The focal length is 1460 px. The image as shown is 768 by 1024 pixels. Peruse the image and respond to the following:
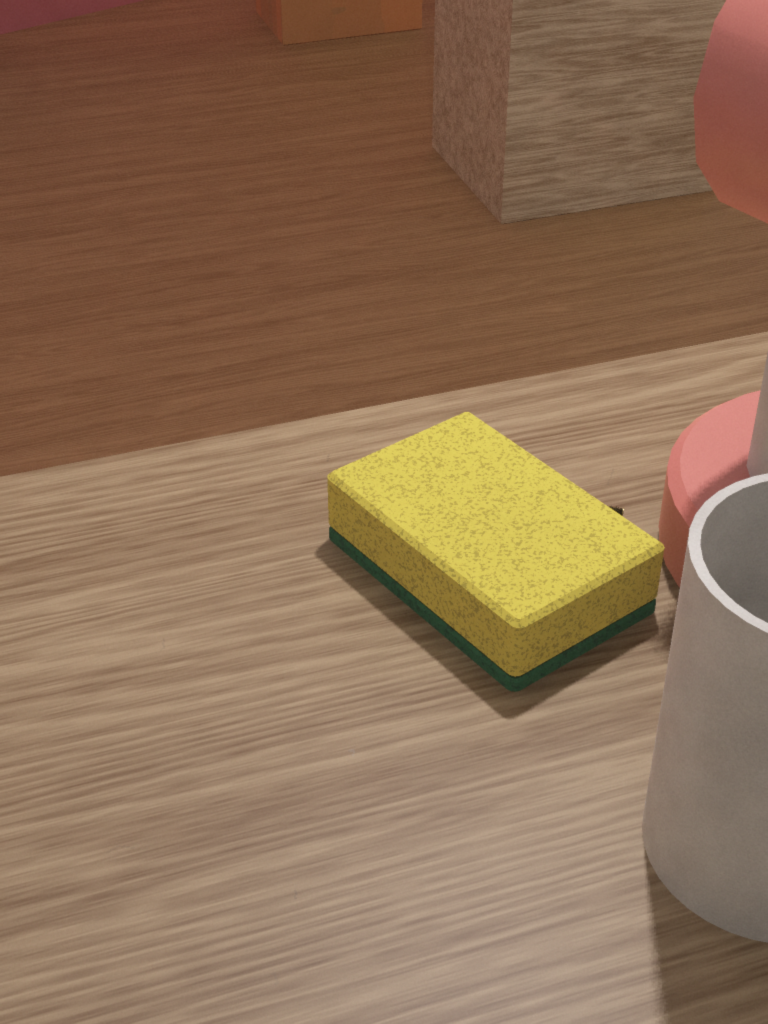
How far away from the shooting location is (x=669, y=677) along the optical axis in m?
0.387

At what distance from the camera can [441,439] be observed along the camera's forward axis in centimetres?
53.5

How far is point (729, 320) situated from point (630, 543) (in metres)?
1.822

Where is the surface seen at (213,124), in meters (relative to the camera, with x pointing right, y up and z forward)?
(-0.330, 0.750, 2.821)

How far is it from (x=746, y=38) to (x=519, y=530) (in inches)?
6.72

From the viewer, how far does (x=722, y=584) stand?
40.2cm

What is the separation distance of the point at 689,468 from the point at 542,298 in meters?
1.802

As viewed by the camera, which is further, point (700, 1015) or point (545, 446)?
point (545, 446)

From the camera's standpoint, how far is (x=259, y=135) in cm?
277.9

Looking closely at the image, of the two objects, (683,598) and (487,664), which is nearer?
(683,598)

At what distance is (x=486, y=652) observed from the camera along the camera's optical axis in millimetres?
476

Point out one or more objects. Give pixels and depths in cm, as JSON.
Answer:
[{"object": "sponge", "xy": [494, 548], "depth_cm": 48.5}]

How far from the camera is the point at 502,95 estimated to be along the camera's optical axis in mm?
2360

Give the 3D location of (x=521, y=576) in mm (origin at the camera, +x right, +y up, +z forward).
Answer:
(45, -21, 474)

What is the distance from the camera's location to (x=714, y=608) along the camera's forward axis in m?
0.350

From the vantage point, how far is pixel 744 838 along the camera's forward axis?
1.242 feet

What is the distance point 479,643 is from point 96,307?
1.881 m

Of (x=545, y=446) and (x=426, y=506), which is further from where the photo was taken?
(x=545, y=446)
